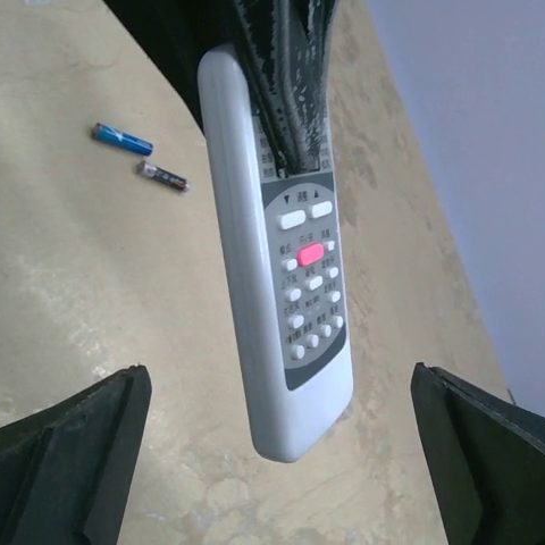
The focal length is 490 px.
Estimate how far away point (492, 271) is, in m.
0.84
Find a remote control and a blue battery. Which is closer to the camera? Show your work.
Remote control: at (276, 207), depth ~ 14.5 cm
Blue battery: at (106, 135), depth ~ 33.5 cm
Depths: 14.5 < 33.5
Closer: remote control
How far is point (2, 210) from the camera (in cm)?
28.3
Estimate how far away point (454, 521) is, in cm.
11.2
